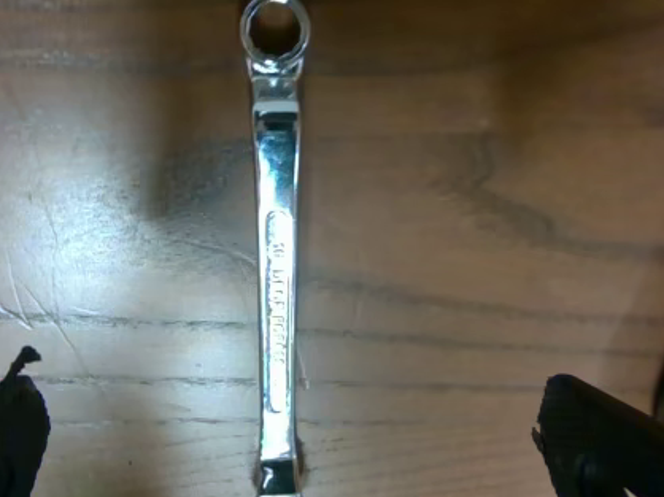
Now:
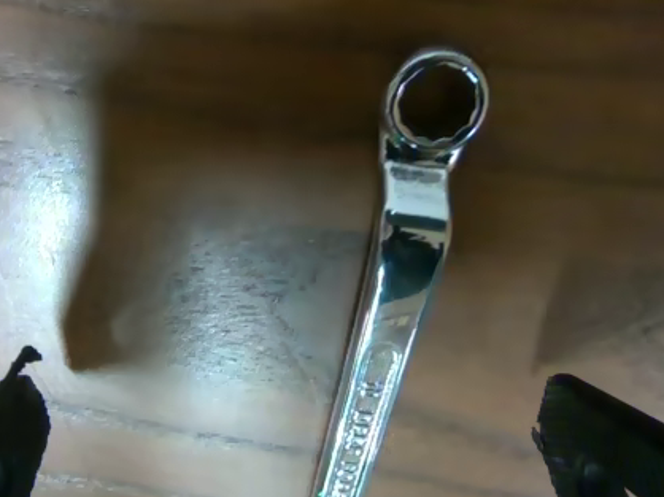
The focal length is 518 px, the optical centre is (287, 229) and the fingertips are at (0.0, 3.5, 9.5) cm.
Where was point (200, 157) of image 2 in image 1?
[124, 100]
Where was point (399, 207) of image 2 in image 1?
[263, 107]
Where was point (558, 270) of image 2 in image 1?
[399, 145]
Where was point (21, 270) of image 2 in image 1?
[7, 209]
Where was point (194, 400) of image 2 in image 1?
[155, 295]
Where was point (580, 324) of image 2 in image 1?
[425, 186]
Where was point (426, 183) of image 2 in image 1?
[282, 89]
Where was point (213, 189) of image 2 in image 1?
[138, 122]
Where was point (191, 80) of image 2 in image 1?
[106, 43]
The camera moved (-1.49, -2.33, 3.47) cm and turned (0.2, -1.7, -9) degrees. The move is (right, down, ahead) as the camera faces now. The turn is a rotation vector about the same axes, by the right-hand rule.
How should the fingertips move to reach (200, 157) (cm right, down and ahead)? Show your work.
Match in image 1: (124, 100)
Lens distortion: small
Without the rotation = (124, 100) rotated by (-0.2, 1.7, 9) degrees = (163, 80)
Shift in y = 80 - 157 = -77 px
Pixels from centre = 80 - 229 = -149 px
Depth = (focal length * move down - pixels from centre * move ahead) / shift = (518 * (-2.33) - (-149) * 3.47) / (-77) = (-1206.94 - (-517.03)) / (-77) = -689.91 / (-77) = 9.0 cm
Right of the camera = (x - centre x) * depth / focal length = (200 - 287) * 9.0 / 518 = -1.5 cm
Down from the camera = (y - centre y) * depth / focal length = (157 - 229) * 9.0 / 518 = -1.3 cm
Offset = (right, down, depth) - fingertips = (-1.5, -1.3, 9.0) - (0.0, 3.5, 9.5) = (-1.5, -4.8, -0.5) cm
Between the fingers? no
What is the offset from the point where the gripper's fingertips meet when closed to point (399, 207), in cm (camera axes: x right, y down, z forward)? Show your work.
Match in image 1: (263, 107)
Lens distortion: small
Without the rotation = (263, 107) rotated by (-0.2, 1.7, 9) degrees = (298, 108)
Shift in x = 298 - 399 = -101 px
Pixels from centre = 298 - 287 = 11 px
Depth = (focal length * move right - pixels from centre * move ahead) / shift = (518 * (-1.49) - 11 * 3.47) / (-101) = (-771.82 - 38.17) / (-101) = -809.99 / (-101) = 8.0 cm
Right of the camera = (x - centre x) * depth / focal length = (399 - 287) * 8.0 / 518 = 1.7 cm
Down from the camera = (y - centre y) * depth / focal length = (207 - 229) * 8.0 / 518 = -0.3 cm
Offset = (right, down, depth) - fingertips = (1.7, -0.3, 8.0) - (0.0, 3.5, 9.5) = (1.7, -3.8, -1.5) cm
Between the fingers? no
